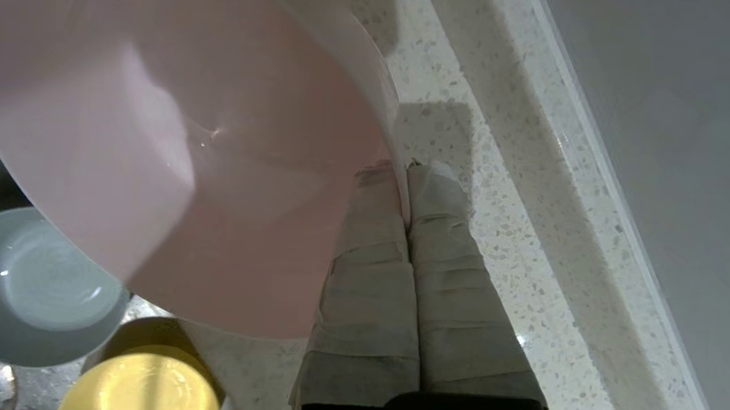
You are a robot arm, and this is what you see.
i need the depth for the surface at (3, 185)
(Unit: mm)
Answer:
350 millimeters
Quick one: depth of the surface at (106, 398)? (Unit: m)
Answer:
0.365 meters
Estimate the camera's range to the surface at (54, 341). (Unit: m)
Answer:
0.371 meters
